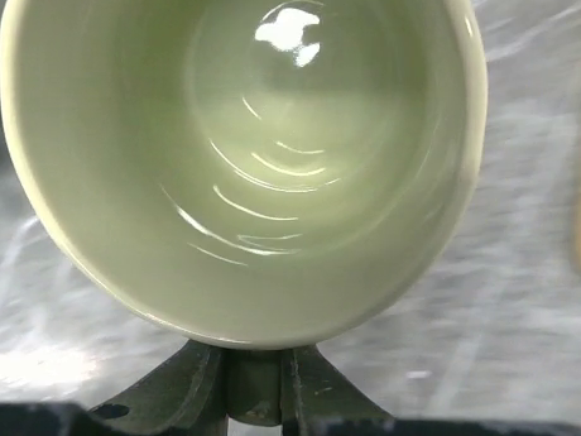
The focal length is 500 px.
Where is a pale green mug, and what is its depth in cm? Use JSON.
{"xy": [245, 133], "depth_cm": 13.6}
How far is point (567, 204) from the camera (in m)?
0.342
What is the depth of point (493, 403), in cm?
34.2
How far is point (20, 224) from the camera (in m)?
0.276
